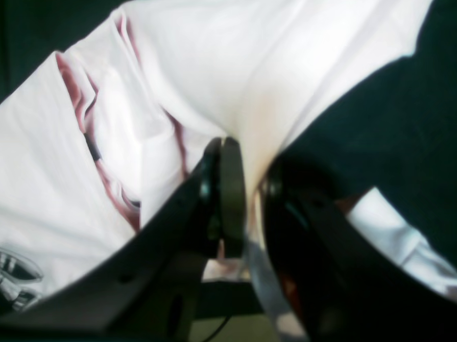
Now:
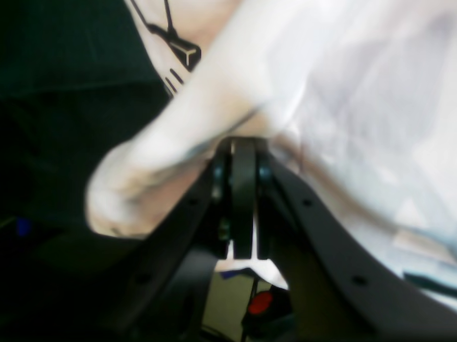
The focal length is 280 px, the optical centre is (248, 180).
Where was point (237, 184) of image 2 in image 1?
moved
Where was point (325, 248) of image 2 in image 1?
on the gripper
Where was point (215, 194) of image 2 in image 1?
on the gripper
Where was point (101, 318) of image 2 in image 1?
on the gripper
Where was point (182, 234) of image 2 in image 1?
on the gripper
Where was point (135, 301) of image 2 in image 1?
on the gripper
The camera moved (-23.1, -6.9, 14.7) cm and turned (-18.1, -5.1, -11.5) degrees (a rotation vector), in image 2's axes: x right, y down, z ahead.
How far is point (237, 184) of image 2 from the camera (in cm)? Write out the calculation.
In image 1: it moved, so can't triangulate
Depth ≈ 9.2 cm
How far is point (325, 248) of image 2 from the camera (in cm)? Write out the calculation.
In image 1: it moves with the camera, so can't triangulate
Depth ≈ 6.5 cm
